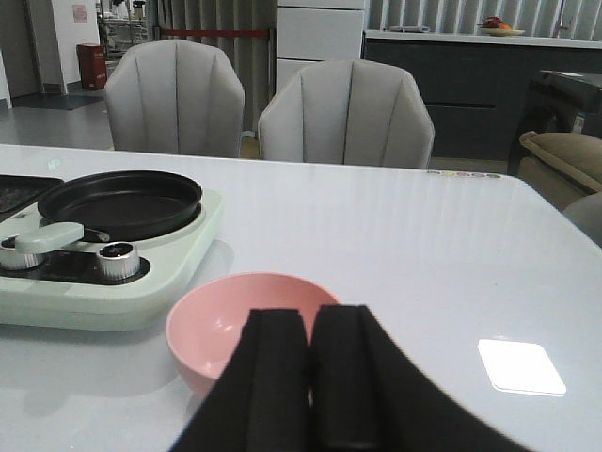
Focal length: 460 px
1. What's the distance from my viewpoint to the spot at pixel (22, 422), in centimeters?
32.2 centimetres
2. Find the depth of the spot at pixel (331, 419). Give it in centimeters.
7.8 centimetres
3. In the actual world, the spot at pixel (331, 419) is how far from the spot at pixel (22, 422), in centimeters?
33.2 centimetres
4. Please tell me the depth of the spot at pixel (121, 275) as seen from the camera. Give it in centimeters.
38.1 centimetres
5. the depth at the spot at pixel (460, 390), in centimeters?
36.8 centimetres
